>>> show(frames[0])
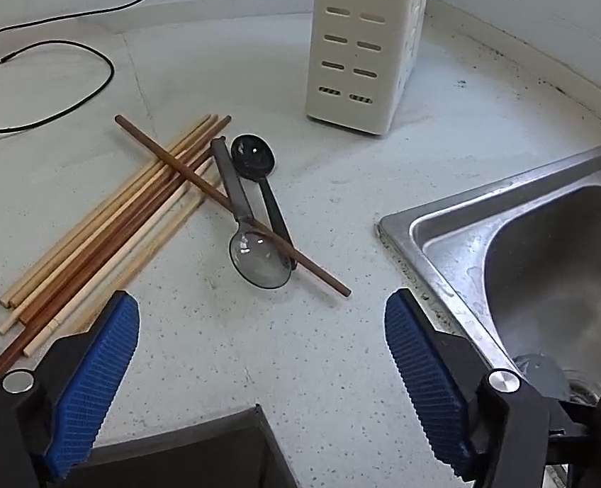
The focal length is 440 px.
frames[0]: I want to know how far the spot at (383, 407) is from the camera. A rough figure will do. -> 203 mm
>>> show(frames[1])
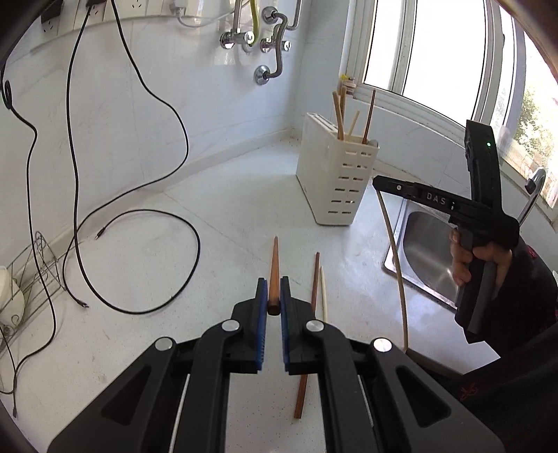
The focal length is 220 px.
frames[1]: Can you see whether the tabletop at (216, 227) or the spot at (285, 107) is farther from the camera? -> the spot at (285, 107)
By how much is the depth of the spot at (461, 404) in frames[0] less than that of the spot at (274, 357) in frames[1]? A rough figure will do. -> 146 mm
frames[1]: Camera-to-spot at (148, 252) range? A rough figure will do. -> 313 mm
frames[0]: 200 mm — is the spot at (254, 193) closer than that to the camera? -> no
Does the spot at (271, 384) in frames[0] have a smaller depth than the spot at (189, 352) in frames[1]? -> no
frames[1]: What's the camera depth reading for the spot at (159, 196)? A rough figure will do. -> 428 mm
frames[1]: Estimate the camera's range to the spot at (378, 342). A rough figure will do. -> 67 mm
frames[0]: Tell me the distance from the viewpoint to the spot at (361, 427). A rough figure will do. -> 195 mm
